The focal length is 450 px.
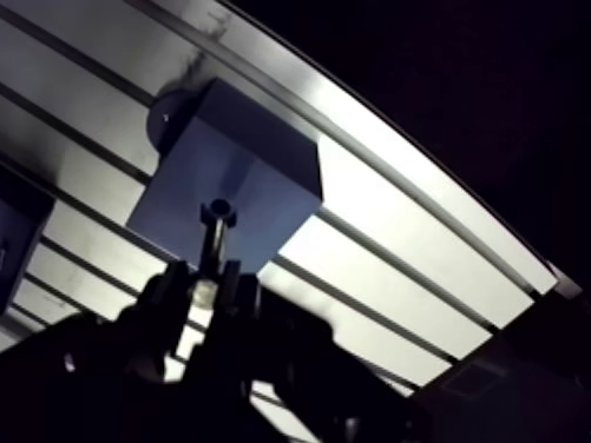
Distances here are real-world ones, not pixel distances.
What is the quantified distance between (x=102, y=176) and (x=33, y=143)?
0.057m

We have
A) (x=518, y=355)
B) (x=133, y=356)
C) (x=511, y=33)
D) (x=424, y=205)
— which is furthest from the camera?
(x=518, y=355)

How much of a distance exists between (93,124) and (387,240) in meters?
0.215

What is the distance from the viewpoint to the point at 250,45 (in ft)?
0.795

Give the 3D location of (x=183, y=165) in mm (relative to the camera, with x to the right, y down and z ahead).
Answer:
(-52, -26, 207)

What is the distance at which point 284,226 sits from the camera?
22.6 centimetres

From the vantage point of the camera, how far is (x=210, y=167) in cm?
20.8

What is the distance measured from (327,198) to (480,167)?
3.870 feet

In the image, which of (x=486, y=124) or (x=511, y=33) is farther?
(x=486, y=124)

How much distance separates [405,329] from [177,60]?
282 mm

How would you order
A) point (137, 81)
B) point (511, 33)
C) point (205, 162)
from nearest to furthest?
point (205, 162) < point (137, 81) < point (511, 33)

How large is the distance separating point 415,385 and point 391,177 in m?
0.236

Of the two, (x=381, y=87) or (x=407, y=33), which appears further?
(x=381, y=87)

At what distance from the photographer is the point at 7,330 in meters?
0.365

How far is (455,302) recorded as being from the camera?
361 millimetres

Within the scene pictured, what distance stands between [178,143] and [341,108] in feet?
0.351

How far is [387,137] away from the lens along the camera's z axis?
274mm

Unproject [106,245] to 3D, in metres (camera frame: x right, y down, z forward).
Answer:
(-0.142, 0.018, 0.320)

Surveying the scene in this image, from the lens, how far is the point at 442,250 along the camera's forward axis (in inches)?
12.64

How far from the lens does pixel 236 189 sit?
214 mm

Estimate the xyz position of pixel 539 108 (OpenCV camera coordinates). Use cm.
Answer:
(74.2, -34.6, 120.1)

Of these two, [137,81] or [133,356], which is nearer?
[133,356]

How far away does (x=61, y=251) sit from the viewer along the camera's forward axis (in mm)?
327
